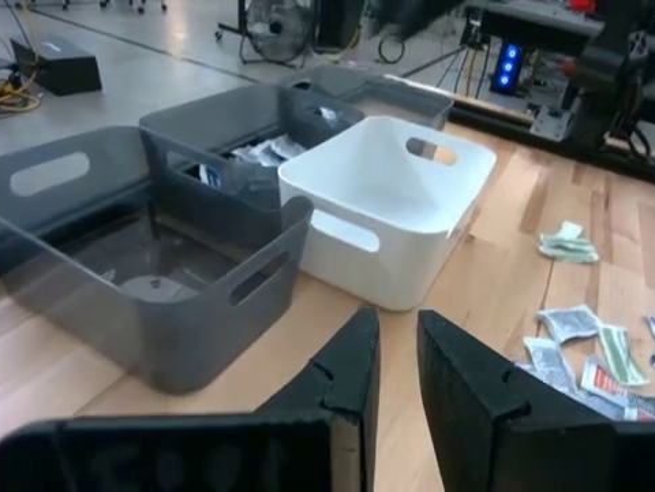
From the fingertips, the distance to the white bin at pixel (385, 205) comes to 38.7 cm.
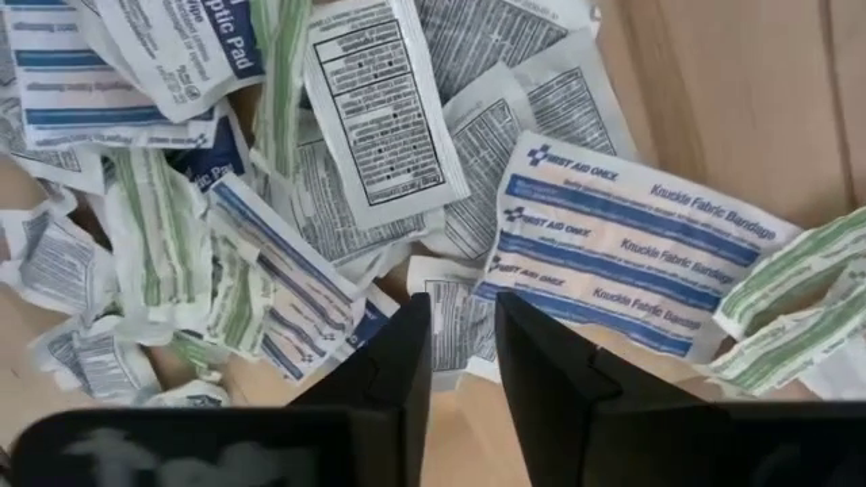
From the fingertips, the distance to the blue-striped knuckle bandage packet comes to 5.6 cm.
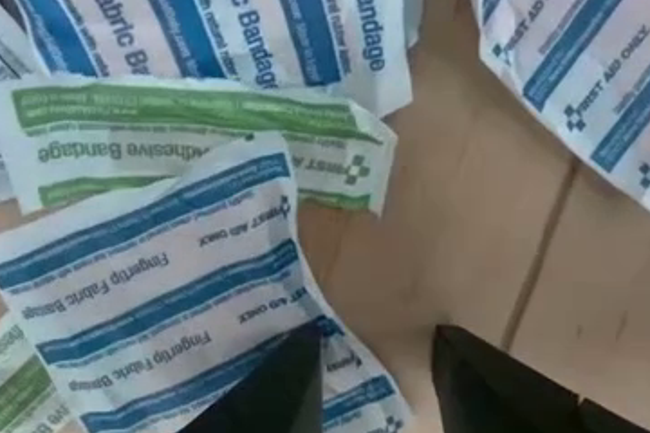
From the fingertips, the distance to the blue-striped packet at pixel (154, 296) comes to 4.4 cm.
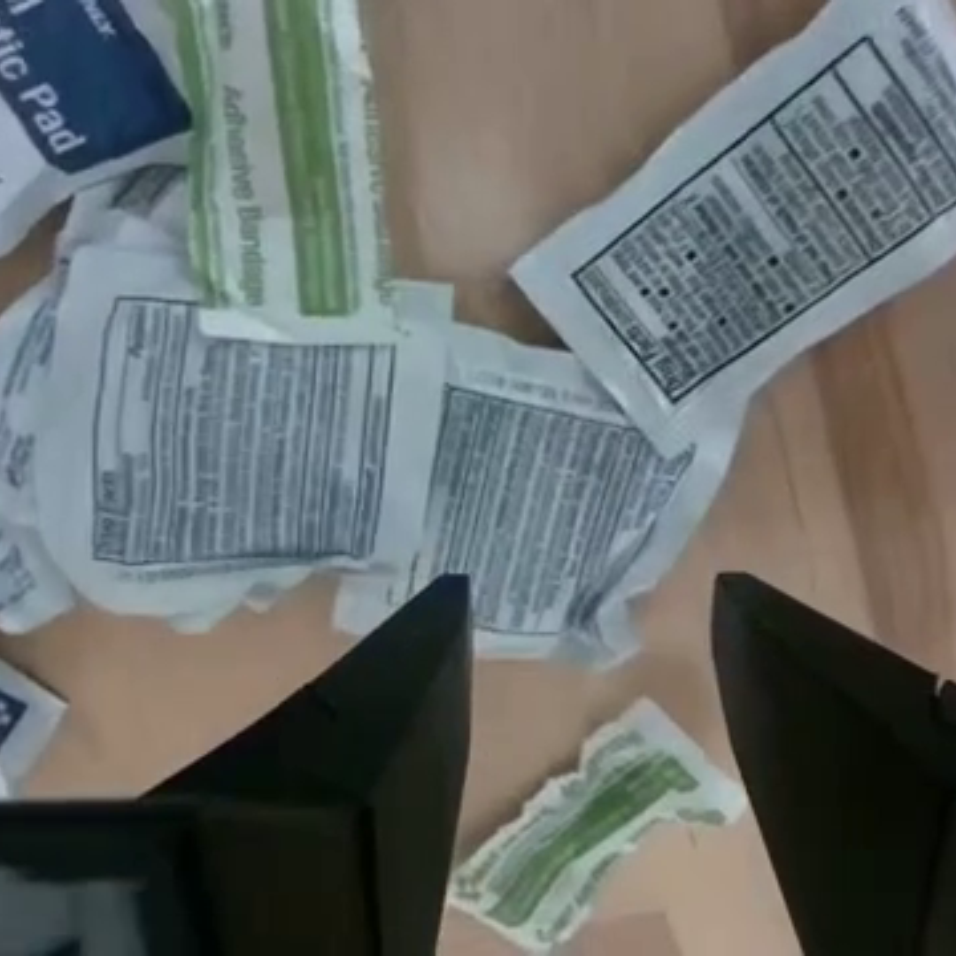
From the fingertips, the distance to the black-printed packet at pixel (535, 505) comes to 2.1 cm.
